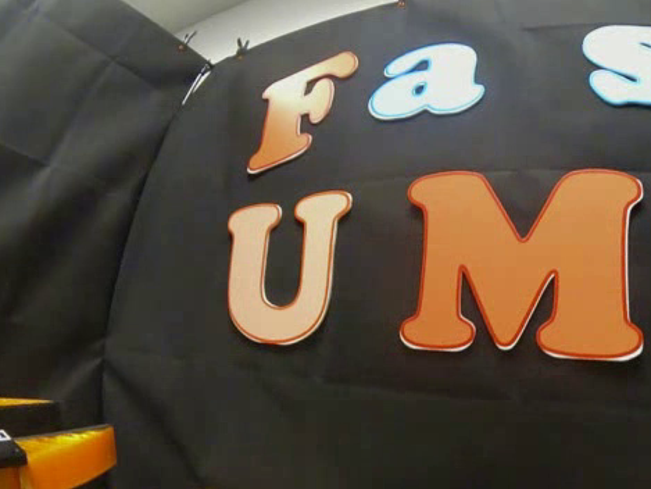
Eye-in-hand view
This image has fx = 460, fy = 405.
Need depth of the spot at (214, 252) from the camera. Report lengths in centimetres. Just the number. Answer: 93.3
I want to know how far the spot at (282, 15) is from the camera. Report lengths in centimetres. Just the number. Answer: 135.2
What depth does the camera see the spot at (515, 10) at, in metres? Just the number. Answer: 0.799
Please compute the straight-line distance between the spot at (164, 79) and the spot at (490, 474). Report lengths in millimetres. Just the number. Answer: 1473
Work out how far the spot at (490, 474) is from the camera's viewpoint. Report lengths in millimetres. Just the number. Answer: 479
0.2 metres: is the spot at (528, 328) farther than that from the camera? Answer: yes
